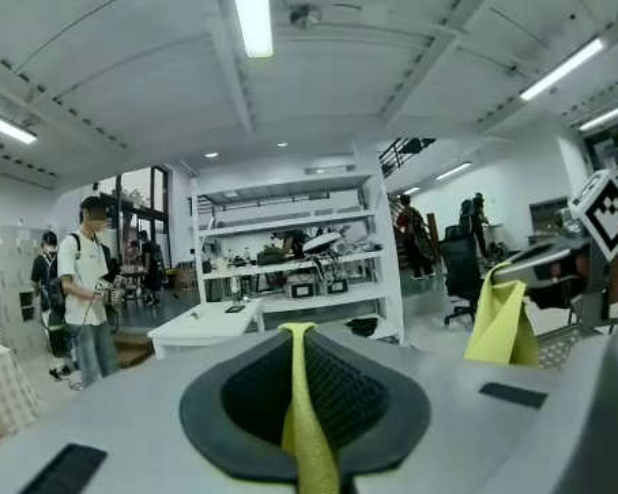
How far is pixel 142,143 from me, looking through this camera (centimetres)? 206.8 centimetres
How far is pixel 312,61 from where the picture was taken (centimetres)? 148.4 centimetres
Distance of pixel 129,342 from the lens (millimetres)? 1969 millimetres
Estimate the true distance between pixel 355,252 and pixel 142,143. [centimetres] 310.3 centimetres
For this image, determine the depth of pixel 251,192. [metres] 2.090 metres
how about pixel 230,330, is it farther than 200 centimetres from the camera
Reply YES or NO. NO
